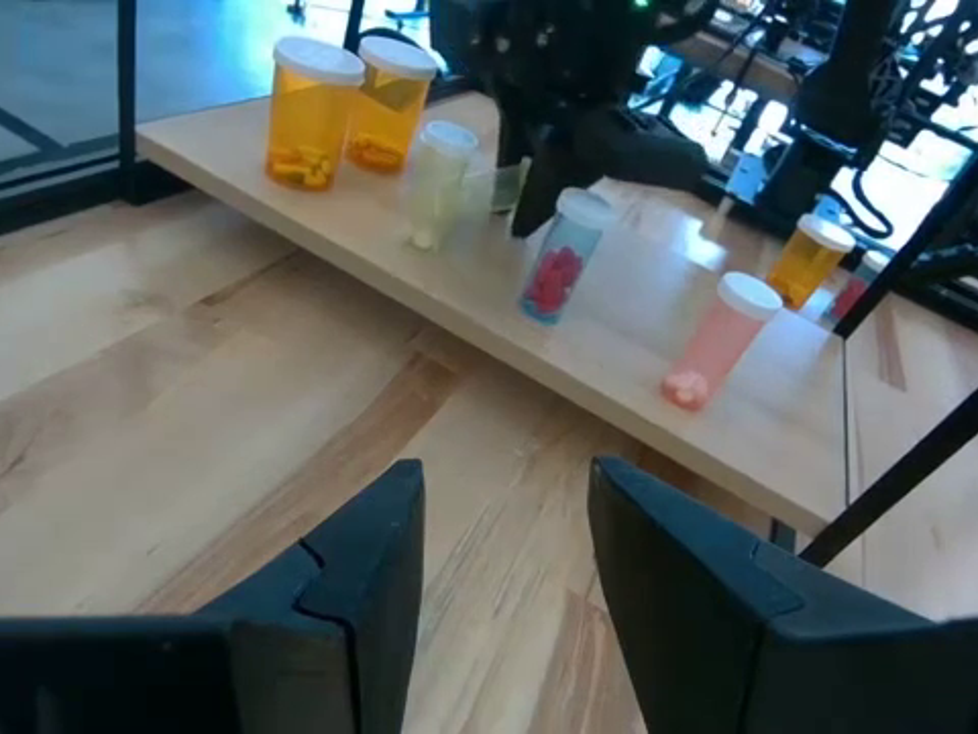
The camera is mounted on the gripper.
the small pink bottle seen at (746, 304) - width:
2.2 centimetres
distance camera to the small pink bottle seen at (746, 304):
26.9 centimetres
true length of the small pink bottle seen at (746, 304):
6.5 centimetres
